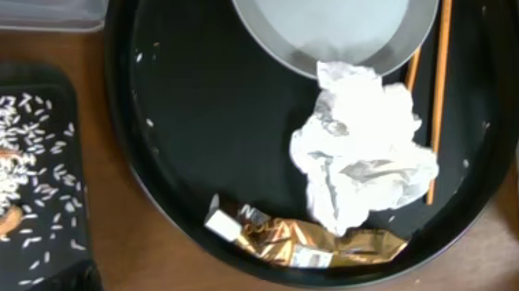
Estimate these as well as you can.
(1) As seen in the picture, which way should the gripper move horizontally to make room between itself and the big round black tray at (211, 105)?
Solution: Right.
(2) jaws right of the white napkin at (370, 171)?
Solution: No.
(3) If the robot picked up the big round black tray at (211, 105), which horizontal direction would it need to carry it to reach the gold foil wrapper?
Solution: Right.
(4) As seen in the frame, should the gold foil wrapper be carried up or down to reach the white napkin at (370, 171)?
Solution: Up.
